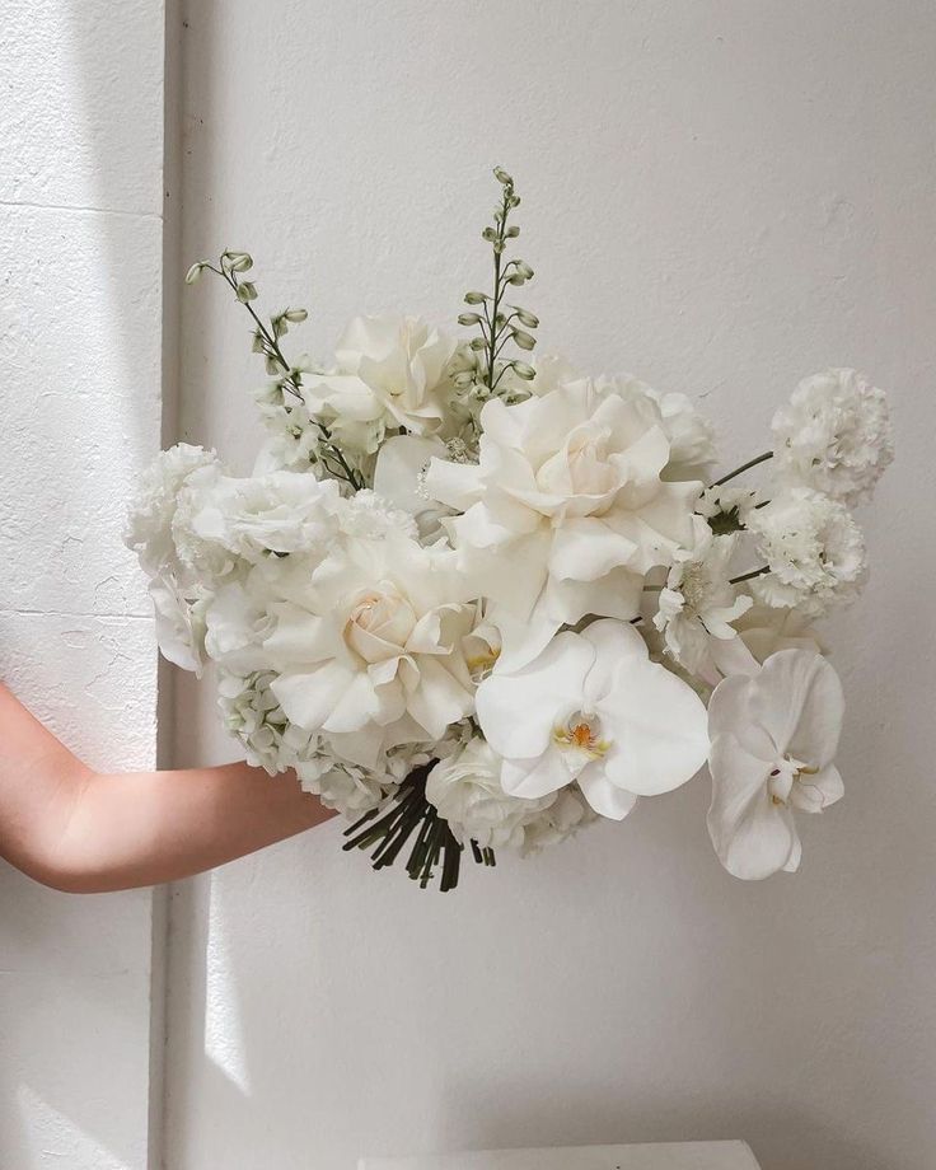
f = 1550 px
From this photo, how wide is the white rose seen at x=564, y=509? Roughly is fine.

133 millimeters

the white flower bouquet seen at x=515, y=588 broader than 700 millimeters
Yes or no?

no

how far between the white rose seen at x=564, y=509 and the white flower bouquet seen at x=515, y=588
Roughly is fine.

43 millimeters

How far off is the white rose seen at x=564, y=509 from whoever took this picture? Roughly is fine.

689 millimeters

